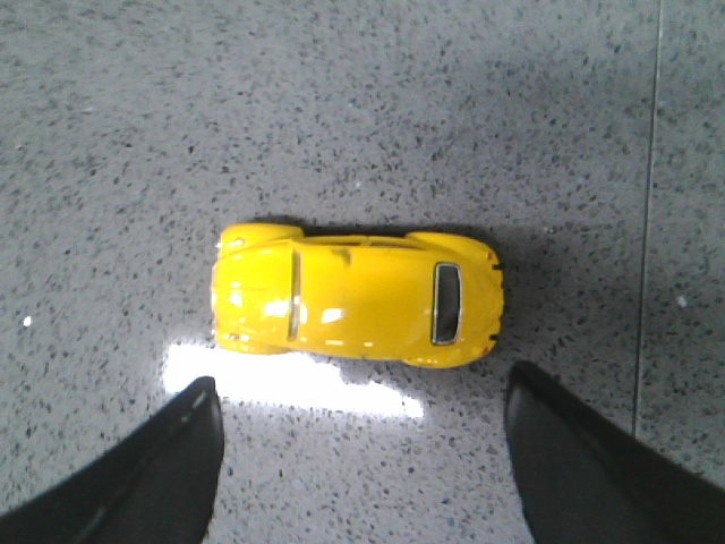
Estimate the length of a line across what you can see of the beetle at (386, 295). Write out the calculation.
True size ≈ 10.1 cm
Edges: (212, 284), (503, 304)
Size in pixels = √((503 − 212)² + (304 − 284)²) = 292 px
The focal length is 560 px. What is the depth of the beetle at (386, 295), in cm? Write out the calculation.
Distance from the camera = focal length × true size ÷ size in pixels = 560 × 10.1 ÷ 292 = 19.4 cm
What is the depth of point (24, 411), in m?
0.230
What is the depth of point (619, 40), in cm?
20.5
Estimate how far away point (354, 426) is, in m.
0.214
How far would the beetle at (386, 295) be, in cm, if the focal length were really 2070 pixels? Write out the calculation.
Distance from the camera = focal length × true size ÷ size in pixels = 2070 × 10.1 ÷ 292 = 71.6 cm
